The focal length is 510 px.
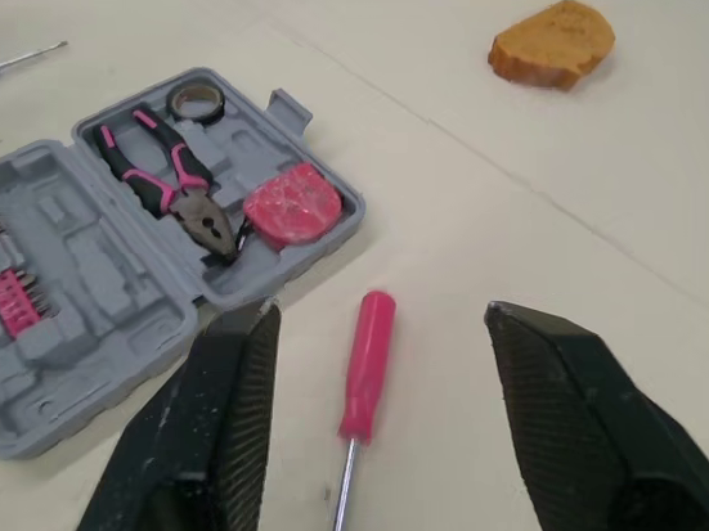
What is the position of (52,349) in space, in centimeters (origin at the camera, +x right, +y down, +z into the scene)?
(-16.2, 4.5, 26.5)

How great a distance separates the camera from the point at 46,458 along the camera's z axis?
0.805 feet

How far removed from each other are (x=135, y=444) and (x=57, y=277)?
27.9 centimetres

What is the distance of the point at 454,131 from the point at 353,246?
0.453ft

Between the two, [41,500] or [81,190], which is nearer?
[41,500]

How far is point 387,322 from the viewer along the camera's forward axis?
0.28 meters

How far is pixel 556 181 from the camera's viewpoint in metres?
0.37

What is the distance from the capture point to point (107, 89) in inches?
16.00

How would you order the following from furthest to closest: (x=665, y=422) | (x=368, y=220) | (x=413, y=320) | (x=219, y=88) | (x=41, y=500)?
(x=219, y=88), (x=368, y=220), (x=413, y=320), (x=41, y=500), (x=665, y=422)

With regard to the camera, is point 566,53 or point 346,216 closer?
point 346,216

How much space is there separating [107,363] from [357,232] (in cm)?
16.7

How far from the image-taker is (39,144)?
0.34m

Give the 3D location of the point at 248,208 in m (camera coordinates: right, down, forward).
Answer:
(-0.067, -0.036, 0.321)

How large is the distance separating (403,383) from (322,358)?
0.155 ft

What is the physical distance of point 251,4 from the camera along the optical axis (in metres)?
0.49

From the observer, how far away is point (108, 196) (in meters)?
0.33

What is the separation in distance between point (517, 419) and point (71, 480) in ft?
0.79

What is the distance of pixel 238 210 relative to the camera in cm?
33.5

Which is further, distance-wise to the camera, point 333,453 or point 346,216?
point 346,216

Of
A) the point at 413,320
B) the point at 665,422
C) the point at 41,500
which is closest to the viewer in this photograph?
the point at 665,422

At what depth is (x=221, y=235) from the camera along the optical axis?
0.31 metres

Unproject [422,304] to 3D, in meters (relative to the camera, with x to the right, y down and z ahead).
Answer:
(0.041, 0.023, 0.305)

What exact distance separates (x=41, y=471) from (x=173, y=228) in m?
0.15
